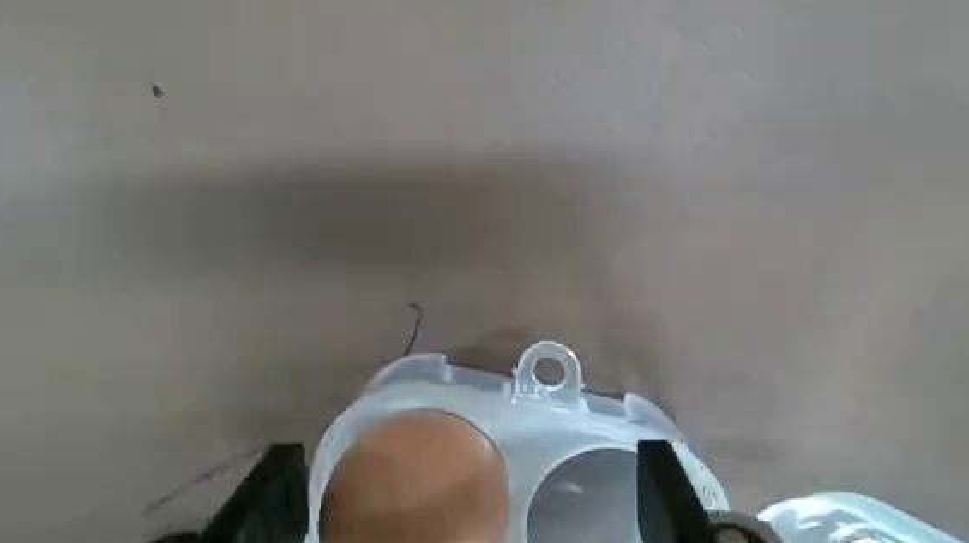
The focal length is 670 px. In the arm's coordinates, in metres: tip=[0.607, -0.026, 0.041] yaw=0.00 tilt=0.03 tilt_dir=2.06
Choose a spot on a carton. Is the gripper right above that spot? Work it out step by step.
Carton: pixel (529, 494)
Going straight down, the gripper lands at: (476, 454)
Error right in the image ≈ 0.012 m
Error up in the image ≈ -0.011 m
Image right, in the arm's axes = (cos(yaw), sin(yaw)) = (cos(0.00), sin(0.00)) = (1.000, 0.000)
Image up, in the arm's axes = (-sin(yaw), cos(yaw)) = (0.000, 1.000)
Move = error right · image right + error up · image up = 0.012 · (1.000, 0.000) + (-0.011) · (0.000, 1.000) = (0.012, -0.011) m
New position = tip + move = (0.607, -0.026) + (0.012, -0.011) = (0.619, -0.037) m
Distance to move = √(0.012² + (-0.011)²) = 0.016 m
Lined up (within 0.02 m)? 0.016 < 0.02, so yes
